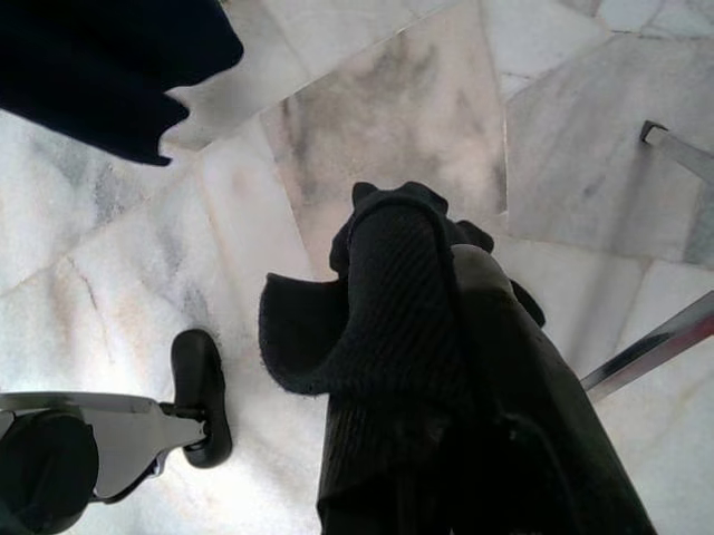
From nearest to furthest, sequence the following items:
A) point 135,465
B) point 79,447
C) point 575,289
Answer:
point 79,447 → point 135,465 → point 575,289

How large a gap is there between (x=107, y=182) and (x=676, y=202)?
2.655ft

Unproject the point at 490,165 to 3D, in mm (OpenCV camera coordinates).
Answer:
(182, -134, 624)

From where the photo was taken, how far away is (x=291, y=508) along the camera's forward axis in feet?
2.053

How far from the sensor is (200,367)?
2.020 feet

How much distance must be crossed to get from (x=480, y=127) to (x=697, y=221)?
0.310 metres

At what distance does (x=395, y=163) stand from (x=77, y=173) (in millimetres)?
487

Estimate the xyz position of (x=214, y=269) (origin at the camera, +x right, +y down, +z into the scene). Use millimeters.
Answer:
(-210, 10, 658)

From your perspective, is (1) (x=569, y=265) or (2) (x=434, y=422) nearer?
(2) (x=434, y=422)

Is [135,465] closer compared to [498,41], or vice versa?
[135,465]

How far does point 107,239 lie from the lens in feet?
2.226

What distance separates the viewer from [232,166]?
0.662 meters

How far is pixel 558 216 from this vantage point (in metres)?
0.612

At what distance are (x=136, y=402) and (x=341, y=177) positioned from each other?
0.382 m

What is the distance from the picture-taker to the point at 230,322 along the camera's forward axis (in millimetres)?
651

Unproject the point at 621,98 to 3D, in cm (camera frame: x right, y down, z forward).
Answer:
(35.8, -22.3, 61.1)

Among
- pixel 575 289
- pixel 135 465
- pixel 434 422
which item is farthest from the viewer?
pixel 575 289

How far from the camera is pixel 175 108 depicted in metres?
0.496

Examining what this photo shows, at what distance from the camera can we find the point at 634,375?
0.433 metres

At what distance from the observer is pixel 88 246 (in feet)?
2.235

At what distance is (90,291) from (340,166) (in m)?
0.421

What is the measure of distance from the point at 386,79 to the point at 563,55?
246mm

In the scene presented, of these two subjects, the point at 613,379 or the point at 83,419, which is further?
the point at 613,379
